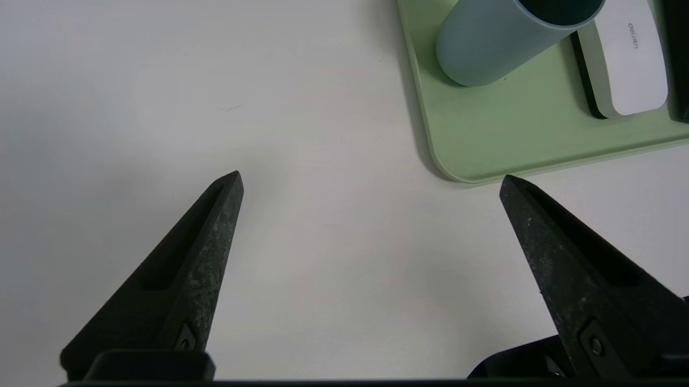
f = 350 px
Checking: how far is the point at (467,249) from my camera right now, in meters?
That's 0.290 meters.

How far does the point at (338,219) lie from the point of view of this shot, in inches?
I'd estimate 10.8 inches.

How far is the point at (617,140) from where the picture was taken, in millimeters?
Somewhere near 320 millimeters.

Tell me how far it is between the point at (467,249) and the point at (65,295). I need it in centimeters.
Best guess: 30.2 centimeters.

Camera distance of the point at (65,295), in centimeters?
Its depth is about 23.9 centimeters.

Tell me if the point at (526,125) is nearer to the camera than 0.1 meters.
Nope.

